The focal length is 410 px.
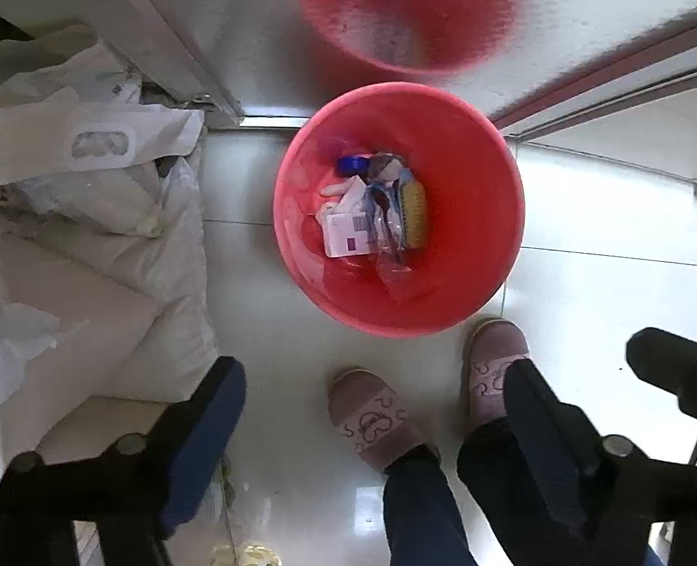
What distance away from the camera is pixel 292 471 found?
58.0 cm

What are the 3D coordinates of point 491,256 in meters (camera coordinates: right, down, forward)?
(0.134, -0.024, 0.364)

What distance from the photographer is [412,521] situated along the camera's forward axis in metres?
0.453

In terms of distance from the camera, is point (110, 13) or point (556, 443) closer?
point (556, 443)

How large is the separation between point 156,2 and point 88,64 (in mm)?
97

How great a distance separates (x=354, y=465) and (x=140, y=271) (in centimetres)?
42.6

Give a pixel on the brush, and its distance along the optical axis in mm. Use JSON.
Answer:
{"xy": [413, 212], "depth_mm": 502}

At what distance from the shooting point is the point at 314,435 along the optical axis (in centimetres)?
57.3

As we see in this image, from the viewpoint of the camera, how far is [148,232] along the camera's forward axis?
378mm

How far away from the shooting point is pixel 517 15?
0.600ft

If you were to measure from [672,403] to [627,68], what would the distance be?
2.636ft

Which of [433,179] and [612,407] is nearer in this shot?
[433,179]

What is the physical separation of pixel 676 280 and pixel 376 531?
74.1 cm

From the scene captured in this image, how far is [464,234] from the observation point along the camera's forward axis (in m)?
0.424

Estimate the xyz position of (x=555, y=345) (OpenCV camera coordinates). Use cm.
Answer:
(33.5, 10.8, 59.4)

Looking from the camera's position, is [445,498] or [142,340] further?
[445,498]

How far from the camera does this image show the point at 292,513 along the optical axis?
59.4 cm

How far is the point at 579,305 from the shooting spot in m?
0.588

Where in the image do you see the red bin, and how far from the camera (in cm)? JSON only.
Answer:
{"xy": [488, 232], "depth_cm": 37.9}
